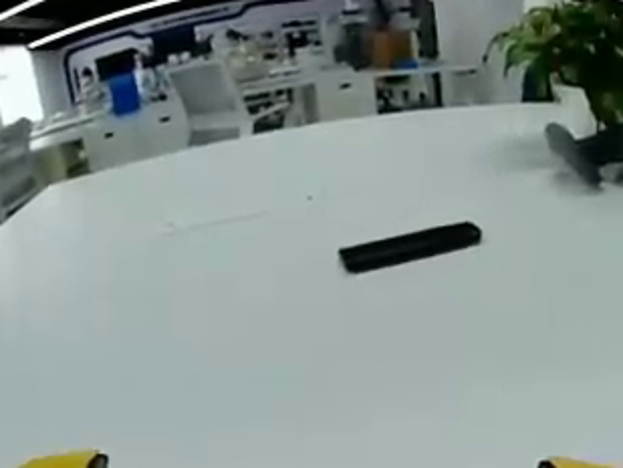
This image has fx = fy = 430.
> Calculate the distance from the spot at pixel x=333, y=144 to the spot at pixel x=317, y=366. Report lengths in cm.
My estimate is 65.5 cm.
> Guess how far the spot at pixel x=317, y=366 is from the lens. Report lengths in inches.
11.7 in from the camera.
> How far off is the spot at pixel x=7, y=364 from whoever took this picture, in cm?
About 33.4 cm.
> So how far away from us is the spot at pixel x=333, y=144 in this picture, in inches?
Roughly 34.9 in from the viewpoint.
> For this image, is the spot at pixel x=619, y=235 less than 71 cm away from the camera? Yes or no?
Yes
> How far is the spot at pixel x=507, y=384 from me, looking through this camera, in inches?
Approximately 9.8 in.
